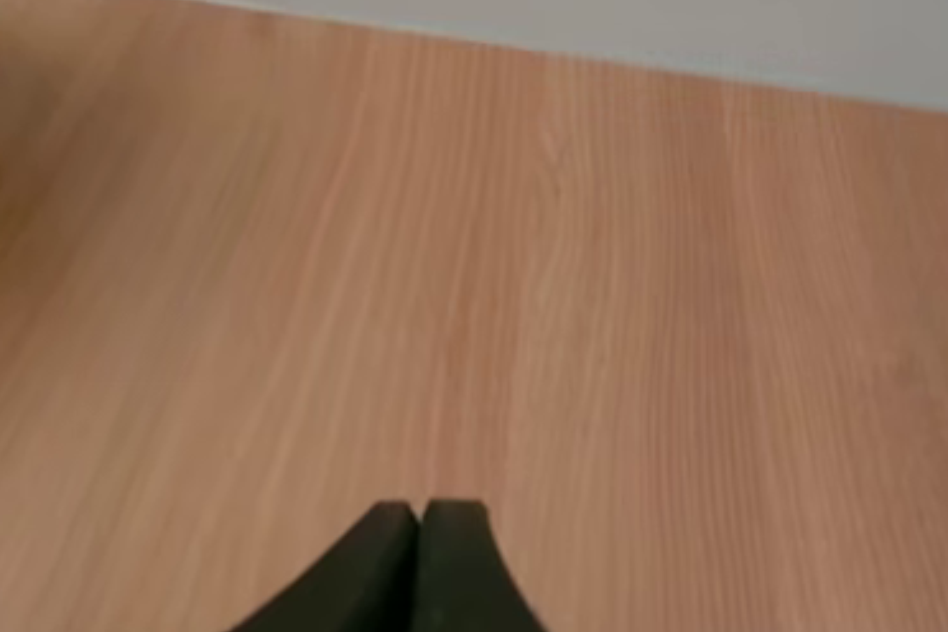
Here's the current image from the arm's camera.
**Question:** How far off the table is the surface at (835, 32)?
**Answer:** ~1.3 inches.

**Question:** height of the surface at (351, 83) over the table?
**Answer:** ~0.0 inches.

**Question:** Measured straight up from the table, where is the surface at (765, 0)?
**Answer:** ~1.6 inches.

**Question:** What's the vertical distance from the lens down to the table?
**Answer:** ~10.4 inches.

